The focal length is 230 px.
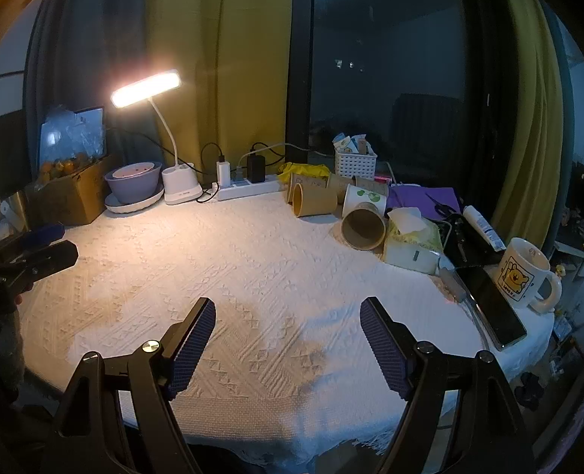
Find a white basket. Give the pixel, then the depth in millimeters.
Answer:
(355, 162), 522 millimeters

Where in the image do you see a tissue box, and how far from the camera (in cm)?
(412, 236), 30.0 cm

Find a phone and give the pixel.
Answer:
[491,307]

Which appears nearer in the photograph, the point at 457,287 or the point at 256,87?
the point at 457,287

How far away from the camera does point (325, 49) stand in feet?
1.61

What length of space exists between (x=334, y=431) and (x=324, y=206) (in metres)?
0.39

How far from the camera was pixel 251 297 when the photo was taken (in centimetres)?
28.5

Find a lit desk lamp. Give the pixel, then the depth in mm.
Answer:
(146,89), 318 mm

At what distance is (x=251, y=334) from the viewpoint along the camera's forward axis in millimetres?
237

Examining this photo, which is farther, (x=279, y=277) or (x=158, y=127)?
(x=158, y=127)

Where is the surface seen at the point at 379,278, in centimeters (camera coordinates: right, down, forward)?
(12.7, 6.0, 31.6)

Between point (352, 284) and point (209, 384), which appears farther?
point (352, 284)

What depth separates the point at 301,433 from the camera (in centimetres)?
14.4

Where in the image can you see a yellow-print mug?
(525, 277)

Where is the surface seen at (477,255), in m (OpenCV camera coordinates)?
(0.344, 0.033, 0.327)

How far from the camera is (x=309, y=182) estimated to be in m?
0.50

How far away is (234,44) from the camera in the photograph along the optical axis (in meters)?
0.39

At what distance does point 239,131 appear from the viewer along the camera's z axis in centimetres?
53.8

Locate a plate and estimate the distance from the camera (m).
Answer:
[135, 207], 0.459 m

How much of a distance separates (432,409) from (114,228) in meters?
0.57

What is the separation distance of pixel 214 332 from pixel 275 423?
4.83 inches

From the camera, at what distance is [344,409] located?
0.535 ft

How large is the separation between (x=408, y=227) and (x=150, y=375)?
341 mm
